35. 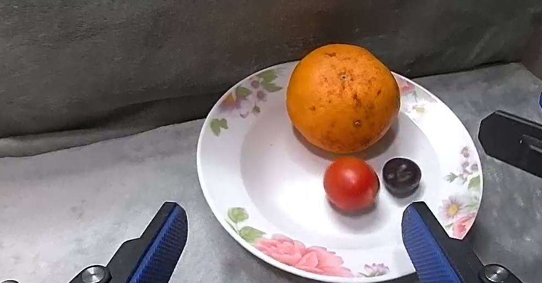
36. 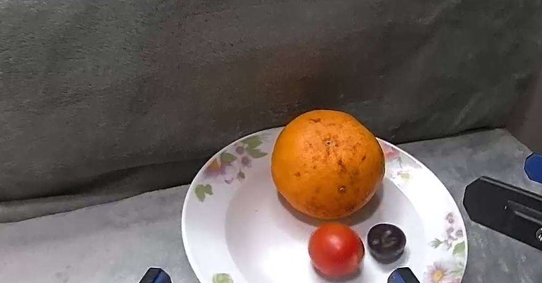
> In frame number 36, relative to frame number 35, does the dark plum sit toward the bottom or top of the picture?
bottom
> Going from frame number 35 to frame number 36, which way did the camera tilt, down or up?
up
